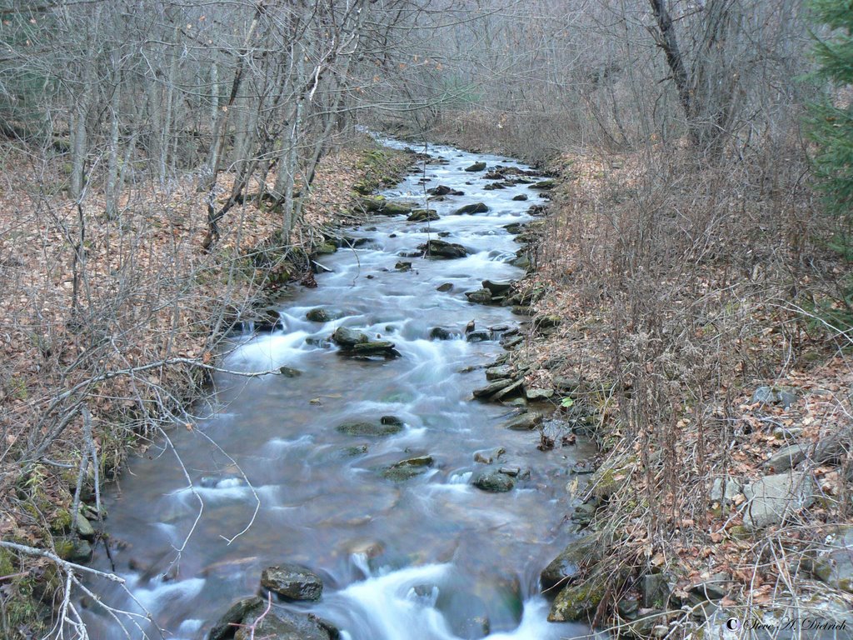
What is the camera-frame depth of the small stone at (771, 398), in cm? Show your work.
Opposite edges: (753, 393), (796, 400)
Actual span across the line of sight ~ 32.8 cm
Span in the image = sqrt((796 - 753)**2 + (400 - 393)**2) = 44 px
Focal length ~ 720 px
Distance = focal length * actual span / span in the image = 720 * 32.8 / 44 = 536.7 cm
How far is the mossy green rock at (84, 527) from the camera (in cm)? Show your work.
Opposite edges: (76, 514), (91, 538)
Actual span across the line of sight ~ 22.2 cm
Span in the image = sqrt((91 - 76)**2 + (538 - 514)**2) = 28 px
Distance = focal length * actual span / span in the image = 720 * 22.2 / 28 = 570.9 cm
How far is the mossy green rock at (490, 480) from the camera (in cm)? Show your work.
Opposite edges: (471, 482), (514, 482)
Actual span across the line of sight ~ 38.6 cm
Span in the image = 514 - 471 = 43 px
Distance = focal length * actual span / span in the image = 720 * 38.6 / 43 = 646.3 cm
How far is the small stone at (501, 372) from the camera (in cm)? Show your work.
Opposite edges: (485, 374), (514, 369)
Actual span across the line of sight ~ 34.2 cm
Span in the image = sqrt((514 - 485)**2 + (374 - 369)**2) = 29 px
Distance = focal length * actual span / span in the image = 720 * 34.2 / 29 = 849.1 cm
